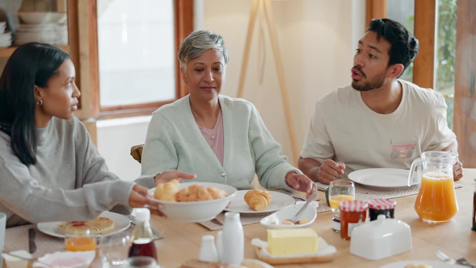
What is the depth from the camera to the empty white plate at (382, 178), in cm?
206.8
